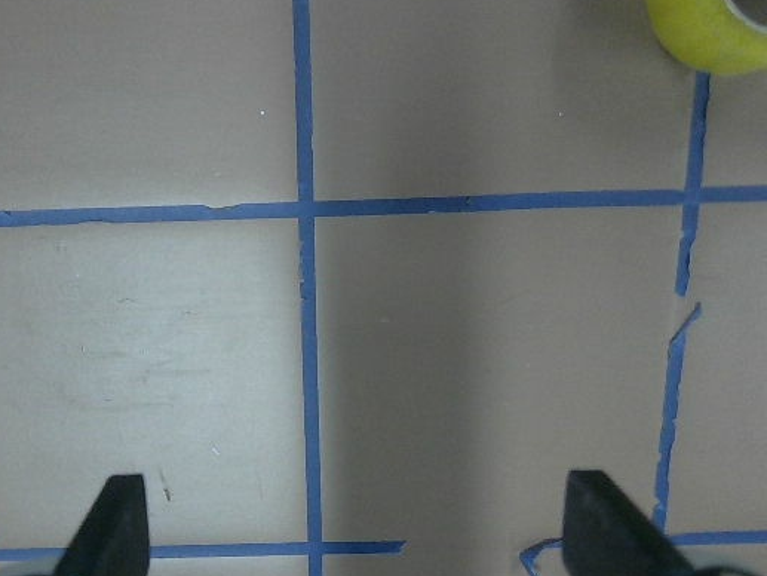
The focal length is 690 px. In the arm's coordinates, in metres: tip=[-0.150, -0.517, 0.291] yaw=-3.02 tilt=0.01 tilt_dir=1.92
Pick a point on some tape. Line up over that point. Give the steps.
Tape: at (705, 9)
Where the gripper would land: (331, 282)
Error right in the image ≈ 0.196 m
Error up in the image ≈ 0.150 m
Image right, in the arm's axes = (cos(yaw), sin(yaw)) = (cos(-3.02), sin(-3.02)) = (-0.993, -0.121)
Image up, in the arm's axes = (-sin(yaw), cos(yaw)) = (0.121, -0.993)
Move = error right · image right + error up · image up = 0.196 · (-0.993, -0.121) + 0.150 · (0.121, -0.993) = (-0.176, -0.173) m
Target = tip + move = (-0.150, -0.517) + (-0.176, -0.173) = (-0.326, -0.690) m
Length of the move = √((-0.176)² + (-0.173)²) = 0.247 m
Lined up already (within 0.02 m)? 0.247 ≥ 0.02, so no
